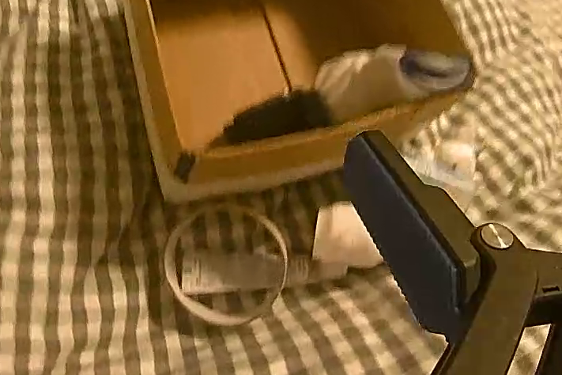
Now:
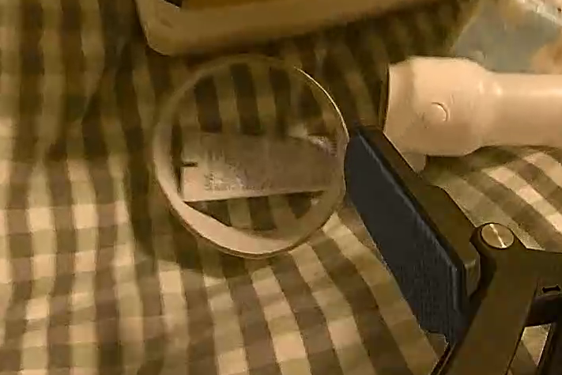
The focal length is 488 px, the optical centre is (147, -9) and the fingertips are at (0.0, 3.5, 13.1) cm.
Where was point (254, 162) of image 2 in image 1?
[228, 270]
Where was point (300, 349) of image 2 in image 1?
out of view
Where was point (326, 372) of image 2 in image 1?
out of view
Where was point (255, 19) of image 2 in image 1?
[230, 187]
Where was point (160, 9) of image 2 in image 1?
[172, 180]
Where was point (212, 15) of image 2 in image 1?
[205, 185]
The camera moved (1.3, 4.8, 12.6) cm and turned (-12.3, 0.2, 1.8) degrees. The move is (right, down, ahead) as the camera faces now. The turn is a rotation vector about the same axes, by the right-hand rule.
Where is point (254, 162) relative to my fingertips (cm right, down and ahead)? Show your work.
In image 1: (228, 270)
Lens distortion: too large to triangulate
Estimated depth ≈ 21.1 cm
Right of the camera ≈ 4.9 cm
Down from the camera ≈ 7.9 cm
From the fingertips = (right, down, depth) - fingertips = (4.9, 7.9, 21.1) - (0.0, 3.5, 13.1) = (4.9, 4.4, 8.0) cm
If I closed now, would that point be between the fingertips? no
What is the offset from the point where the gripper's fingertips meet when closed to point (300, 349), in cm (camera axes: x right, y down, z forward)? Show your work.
In image 1: out of view, so can't triangulate
Estimated depth ≈ 12.7 cm
Right of the camera ≈ 5.2 cm
Down from the camera ≈ 12.2 cm
From the fingertips = (right, down, depth) - fingertips = (5.2, 12.2, 12.7) - (0.0, 3.5, 13.1) = (5.2, 8.7, -0.4) cm
If I closed now, would that point be between the fingertips? no
